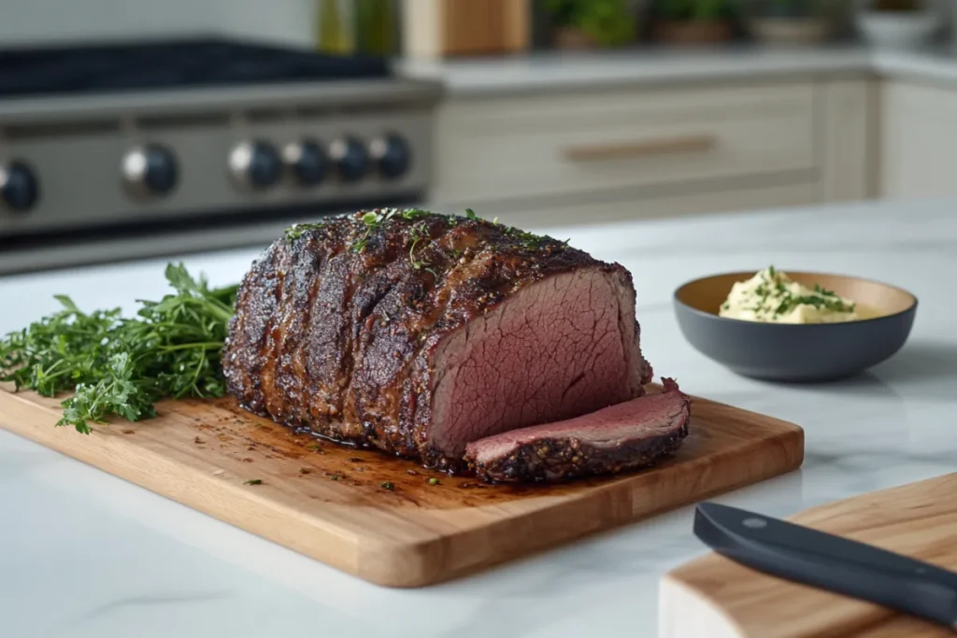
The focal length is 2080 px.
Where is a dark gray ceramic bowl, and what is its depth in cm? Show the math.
Pixel: (798, 339)
Endpoints: (681, 329), (909, 331)
Apparent span = √((909 − 681)² + (331 − 329)²) = 228 px
Real span ≈ 13.6 cm
Distance = focal length × real span ÷ apparent span = 2080 × 13.6 ÷ 228 = 124.1 cm
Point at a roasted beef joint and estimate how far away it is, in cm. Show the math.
Pixel: (430, 334)
Endpoints: (231, 327), (636, 339)
Apparent span = √((636 − 231)² + (339 − 327)²) = 405 px
Real span ≈ 22.1 cm
Distance = focal length × real span ÷ apparent span = 2080 × 22.1 ÷ 405 = 113.5 cm
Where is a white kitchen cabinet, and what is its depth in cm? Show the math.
Pixel: (655, 151)
Endpoints: (437, 163), (870, 140)
Apparent span = √((870 − 437)² + (163 − 140)²) = 434 px
Real span ≈ 54.2 cm
Distance = focal length × real span ÷ apparent span = 2080 × 54.2 ÷ 434 = 259.8 cm
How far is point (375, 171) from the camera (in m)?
2.35
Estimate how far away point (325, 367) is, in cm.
114.6
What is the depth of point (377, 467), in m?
1.09
